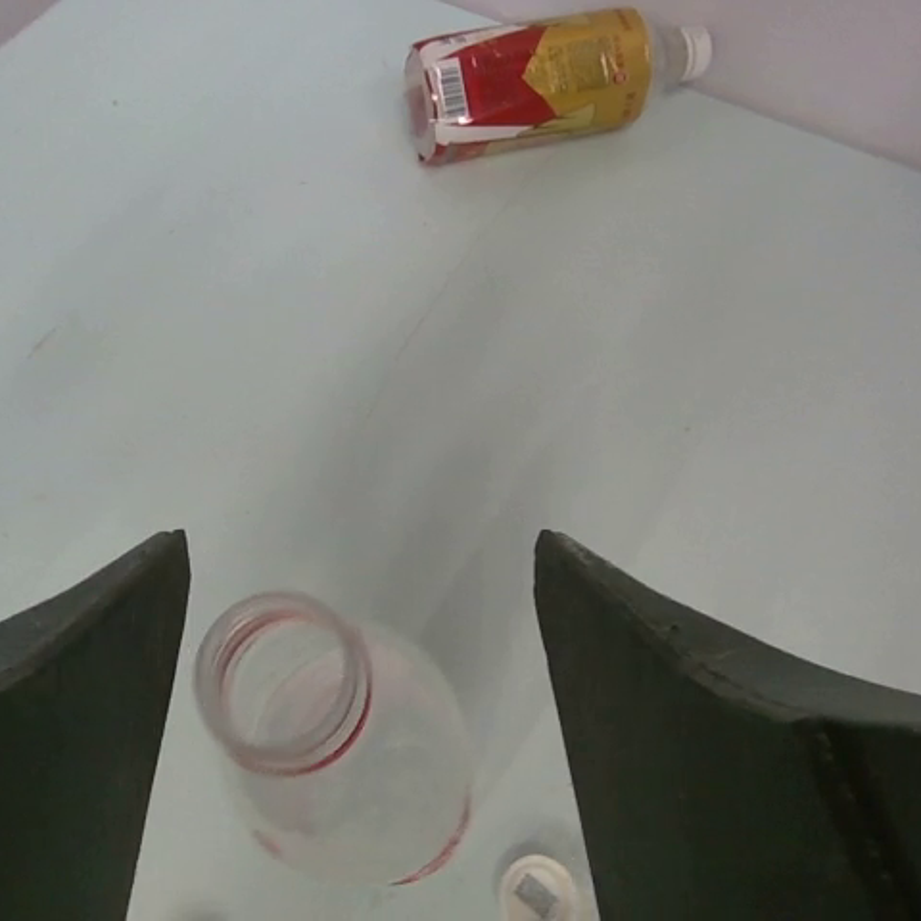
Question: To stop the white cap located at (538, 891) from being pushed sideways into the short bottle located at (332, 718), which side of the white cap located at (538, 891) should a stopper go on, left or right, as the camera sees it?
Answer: Left.

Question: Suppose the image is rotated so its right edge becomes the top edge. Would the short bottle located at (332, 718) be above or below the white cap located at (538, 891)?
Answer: Below.

